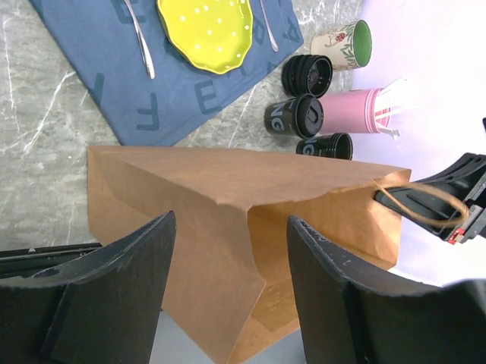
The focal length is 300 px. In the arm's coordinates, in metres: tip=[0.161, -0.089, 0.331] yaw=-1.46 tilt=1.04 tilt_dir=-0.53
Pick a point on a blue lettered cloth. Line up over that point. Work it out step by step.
Blue lettered cloth: pixel (147, 111)
Spot straight below the gripper: (56, 175)
Offset right in the picture ~ 0.123 m
Offset up in the picture ~ 0.091 m
Picture right, in the arm's axes = (cos(yaw), sin(yaw)) = (cos(-1.46), sin(-1.46)) = (0.111, -0.994)
Picture up, in the arm's axes = (-sin(yaw), cos(yaw)) = (0.994, 0.111)
Move = offset right * picture right + offset up * picture up = 0.123 * (0.111, -0.994) + 0.091 * (0.994, 0.111) = (0.104, -0.112) m
New position = tip + move = (0.161, -0.089) + (0.104, -0.112) = (0.265, -0.201) m
Length of the move = sqrt(0.104**2 + (-0.112)**2) = 0.153 m
Lined up to begin with (within 0.02 m)? 0.153 >= 0.02, so no
